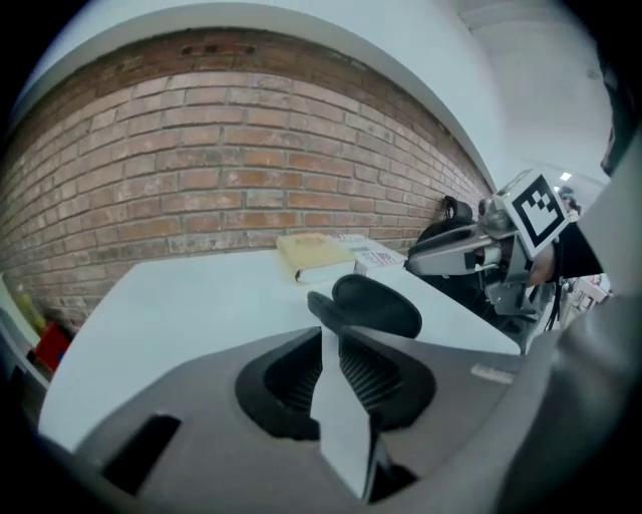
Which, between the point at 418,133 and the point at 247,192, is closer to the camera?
the point at 247,192

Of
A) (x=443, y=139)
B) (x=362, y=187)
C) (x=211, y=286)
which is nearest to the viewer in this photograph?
(x=211, y=286)

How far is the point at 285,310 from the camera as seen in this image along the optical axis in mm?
252

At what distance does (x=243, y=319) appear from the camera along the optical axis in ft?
0.719

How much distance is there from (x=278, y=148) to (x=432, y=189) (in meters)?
0.850

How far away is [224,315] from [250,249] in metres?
0.268

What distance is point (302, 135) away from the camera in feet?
1.246

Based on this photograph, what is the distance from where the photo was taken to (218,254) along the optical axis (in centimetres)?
40.6

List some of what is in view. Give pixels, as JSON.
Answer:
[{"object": "case", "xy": [375, 306]}]

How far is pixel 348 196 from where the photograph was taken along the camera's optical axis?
527mm

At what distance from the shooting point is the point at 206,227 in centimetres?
36.5

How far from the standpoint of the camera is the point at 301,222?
49.0 centimetres

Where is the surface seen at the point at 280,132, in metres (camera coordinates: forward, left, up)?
(0.352, 0.127, 0.349)

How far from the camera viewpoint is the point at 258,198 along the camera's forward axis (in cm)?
40.4

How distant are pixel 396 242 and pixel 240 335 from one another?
77.0 cm

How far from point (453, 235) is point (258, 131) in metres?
0.503

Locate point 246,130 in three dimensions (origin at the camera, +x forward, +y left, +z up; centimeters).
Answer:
(31.2, 21.3, 33.7)

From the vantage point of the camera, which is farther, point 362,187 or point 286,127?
point 362,187
